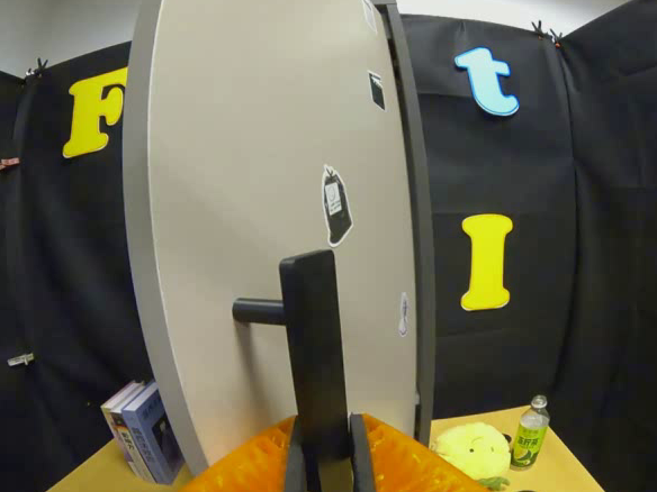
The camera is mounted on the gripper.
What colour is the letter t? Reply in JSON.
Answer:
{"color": "light blue"}
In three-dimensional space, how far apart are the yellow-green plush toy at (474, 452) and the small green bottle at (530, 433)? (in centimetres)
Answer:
13.2 centimeters
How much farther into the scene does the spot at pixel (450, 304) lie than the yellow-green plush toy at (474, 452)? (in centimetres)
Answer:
41.6 centimeters
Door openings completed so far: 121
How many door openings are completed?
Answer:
121 door openings
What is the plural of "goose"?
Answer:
Geese
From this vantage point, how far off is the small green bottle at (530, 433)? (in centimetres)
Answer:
53.1 centimeters
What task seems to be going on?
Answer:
Reaching for a door handle
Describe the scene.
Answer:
A pale cabinet-like panel with a black handle and a few stickers stands in front of black curtains decorated with colourful letters. Books sit on a yellowish surface to the left, with a round plush toy and a bottle to the right. Orange gripper fingers show at the bottom of the view.
